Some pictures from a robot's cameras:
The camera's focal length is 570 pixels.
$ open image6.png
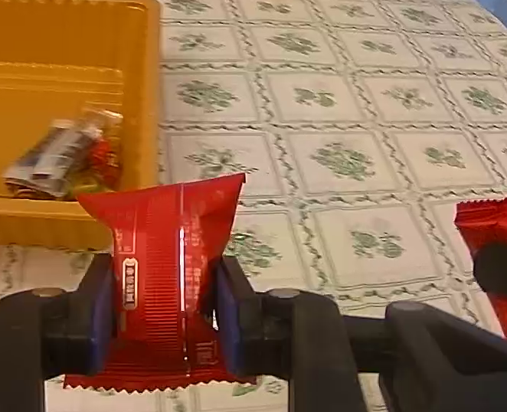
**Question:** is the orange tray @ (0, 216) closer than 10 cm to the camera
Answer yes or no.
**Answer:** no

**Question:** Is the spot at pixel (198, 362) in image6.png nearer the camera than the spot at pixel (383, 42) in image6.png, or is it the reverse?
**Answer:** the spot at pixel (198, 362) in image6.png

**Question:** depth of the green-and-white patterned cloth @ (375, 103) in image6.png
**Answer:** 53.1 cm

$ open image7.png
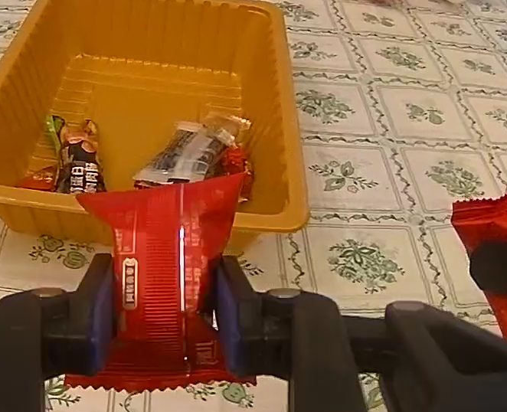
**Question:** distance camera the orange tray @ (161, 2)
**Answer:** 47.6 cm

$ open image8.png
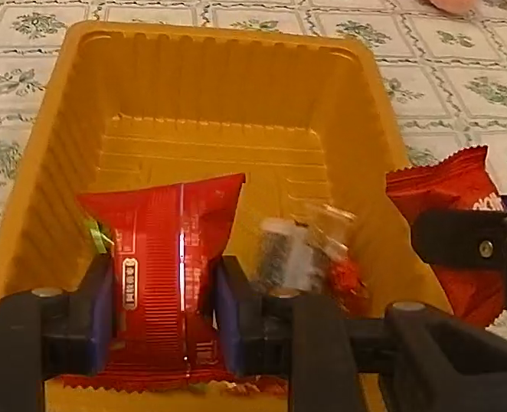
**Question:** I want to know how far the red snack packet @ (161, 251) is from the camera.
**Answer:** 14.4 cm

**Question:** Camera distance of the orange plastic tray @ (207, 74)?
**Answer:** 39.2 cm

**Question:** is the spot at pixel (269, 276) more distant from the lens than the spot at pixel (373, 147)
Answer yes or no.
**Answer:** no

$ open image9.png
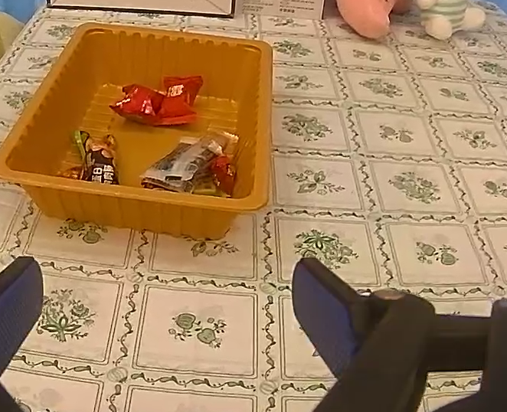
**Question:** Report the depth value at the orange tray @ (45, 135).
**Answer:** 48.0 cm

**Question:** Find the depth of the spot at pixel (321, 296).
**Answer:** 12.1 cm

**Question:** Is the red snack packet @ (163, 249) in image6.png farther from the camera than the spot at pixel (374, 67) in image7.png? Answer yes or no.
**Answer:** no

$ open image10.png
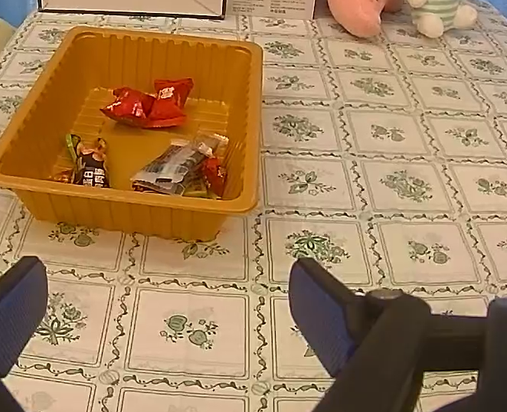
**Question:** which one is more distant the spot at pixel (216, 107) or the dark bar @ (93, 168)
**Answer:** the spot at pixel (216, 107)

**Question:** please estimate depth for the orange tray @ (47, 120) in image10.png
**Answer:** 50.4 cm

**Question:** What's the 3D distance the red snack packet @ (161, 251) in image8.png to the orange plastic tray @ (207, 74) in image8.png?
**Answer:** 26.9 cm

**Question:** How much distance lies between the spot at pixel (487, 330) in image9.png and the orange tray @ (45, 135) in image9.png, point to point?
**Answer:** 45.6 cm

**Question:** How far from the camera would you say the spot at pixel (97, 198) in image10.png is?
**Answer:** 40.4 cm

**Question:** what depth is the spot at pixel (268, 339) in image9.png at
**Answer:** 40.6 cm

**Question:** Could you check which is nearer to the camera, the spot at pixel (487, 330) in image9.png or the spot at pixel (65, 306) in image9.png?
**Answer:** the spot at pixel (487, 330) in image9.png

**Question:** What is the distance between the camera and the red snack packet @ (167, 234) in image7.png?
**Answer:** 14.6 cm

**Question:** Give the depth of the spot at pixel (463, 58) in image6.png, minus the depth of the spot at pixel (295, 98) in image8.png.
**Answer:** 22.0 cm

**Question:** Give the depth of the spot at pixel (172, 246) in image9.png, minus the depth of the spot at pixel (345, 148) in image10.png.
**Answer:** -12.7 cm

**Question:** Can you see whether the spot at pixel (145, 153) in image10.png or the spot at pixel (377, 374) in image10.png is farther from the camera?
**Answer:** the spot at pixel (145, 153) in image10.png

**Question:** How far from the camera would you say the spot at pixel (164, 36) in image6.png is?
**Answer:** 55.7 cm

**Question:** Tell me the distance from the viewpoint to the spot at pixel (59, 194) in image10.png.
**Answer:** 40.6 cm

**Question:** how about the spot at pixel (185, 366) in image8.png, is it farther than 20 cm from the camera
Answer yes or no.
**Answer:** no

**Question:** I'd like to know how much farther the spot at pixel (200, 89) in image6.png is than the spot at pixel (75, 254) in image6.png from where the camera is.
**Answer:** 15.0 cm

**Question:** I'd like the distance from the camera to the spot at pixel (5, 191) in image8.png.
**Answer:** 34.4 cm

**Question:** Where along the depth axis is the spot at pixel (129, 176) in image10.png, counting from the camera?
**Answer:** 51.9 cm

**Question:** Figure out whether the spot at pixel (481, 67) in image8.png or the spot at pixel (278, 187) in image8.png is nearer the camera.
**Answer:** the spot at pixel (278, 187) in image8.png

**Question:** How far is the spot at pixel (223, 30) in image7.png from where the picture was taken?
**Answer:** 49.4 cm

